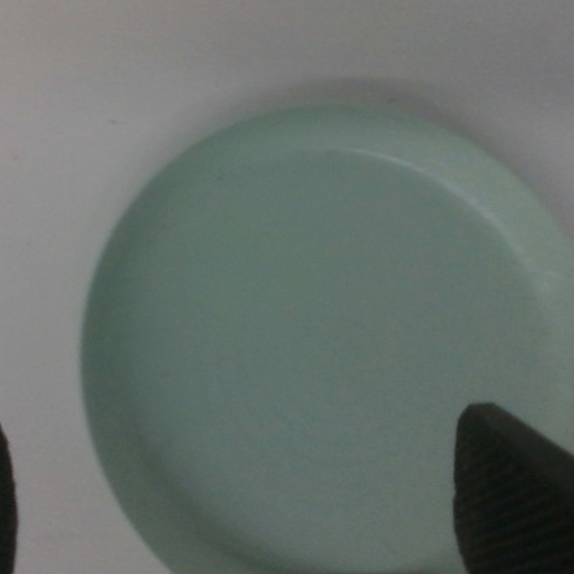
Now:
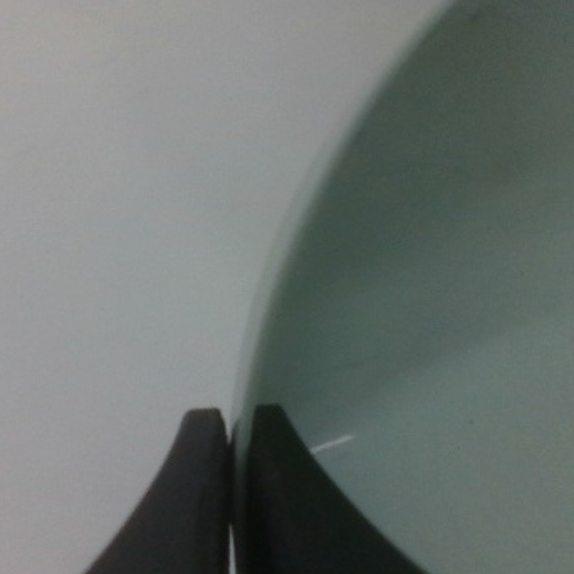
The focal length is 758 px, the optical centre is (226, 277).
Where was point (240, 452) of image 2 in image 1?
on the gripper
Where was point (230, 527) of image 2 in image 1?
on the gripper
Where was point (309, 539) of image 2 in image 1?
on the gripper
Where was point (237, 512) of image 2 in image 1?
on the gripper
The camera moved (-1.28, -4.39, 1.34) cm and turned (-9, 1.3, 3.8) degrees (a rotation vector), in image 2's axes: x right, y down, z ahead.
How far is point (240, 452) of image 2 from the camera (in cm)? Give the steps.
Match in image 1: it moves with the camera, so can't triangulate
Depth by eye ~ 10.8 cm
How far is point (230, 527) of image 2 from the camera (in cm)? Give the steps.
Match in image 1: it moves with the camera, so can't triangulate
Depth by eye ~ 10.7 cm
